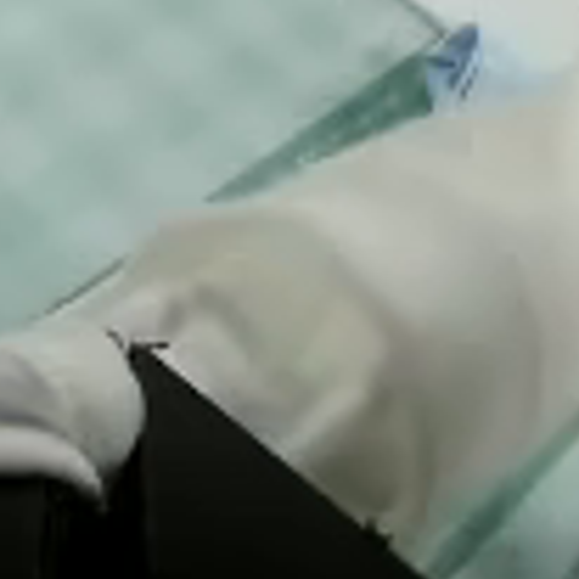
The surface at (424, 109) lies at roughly 93.9 cm from the camera.
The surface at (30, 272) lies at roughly 76.6 cm from the camera.
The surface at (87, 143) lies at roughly 82.3 cm from the camera.
